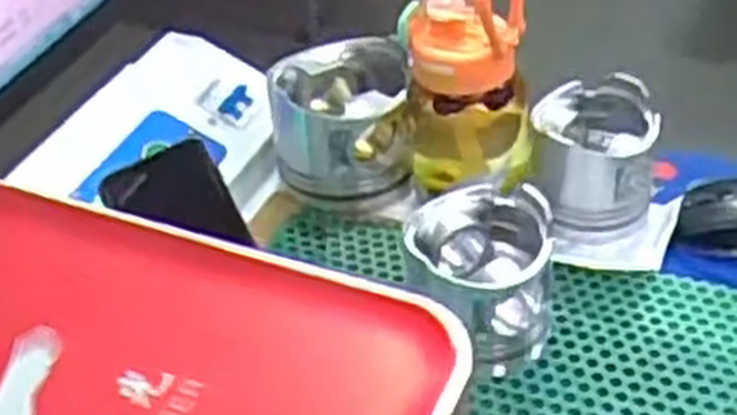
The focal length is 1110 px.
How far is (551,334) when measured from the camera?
73.6 cm

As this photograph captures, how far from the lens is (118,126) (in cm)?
101.9

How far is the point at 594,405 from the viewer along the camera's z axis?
69.1 cm

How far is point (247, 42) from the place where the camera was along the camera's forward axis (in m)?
2.872

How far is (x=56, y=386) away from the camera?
0.634 ft

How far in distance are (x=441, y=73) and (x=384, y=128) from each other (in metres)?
0.087

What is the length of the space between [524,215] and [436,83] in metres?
0.127

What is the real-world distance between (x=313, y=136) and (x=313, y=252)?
3.44 inches

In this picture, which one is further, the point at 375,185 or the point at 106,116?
the point at 106,116

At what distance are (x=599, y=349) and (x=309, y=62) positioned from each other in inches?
12.95

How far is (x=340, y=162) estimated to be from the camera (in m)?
0.848

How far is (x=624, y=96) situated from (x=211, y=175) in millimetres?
320

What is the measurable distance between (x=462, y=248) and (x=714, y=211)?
0.698 ft

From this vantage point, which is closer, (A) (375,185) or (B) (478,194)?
(B) (478,194)

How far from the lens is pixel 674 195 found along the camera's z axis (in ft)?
2.876

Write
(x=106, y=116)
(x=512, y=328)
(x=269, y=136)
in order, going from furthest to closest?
(x=106, y=116)
(x=269, y=136)
(x=512, y=328)

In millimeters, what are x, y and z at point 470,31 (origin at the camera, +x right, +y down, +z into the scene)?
(71, -122, 768)

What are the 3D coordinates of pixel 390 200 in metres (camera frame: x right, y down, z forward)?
(0.018, -0.006, 0.878)

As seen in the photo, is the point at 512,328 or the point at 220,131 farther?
the point at 220,131

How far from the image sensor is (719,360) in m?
0.712

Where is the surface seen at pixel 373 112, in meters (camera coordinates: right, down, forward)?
(0.004, -0.073, 0.859)

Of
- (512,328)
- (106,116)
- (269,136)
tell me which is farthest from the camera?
(106,116)

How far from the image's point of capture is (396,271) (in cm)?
81.5
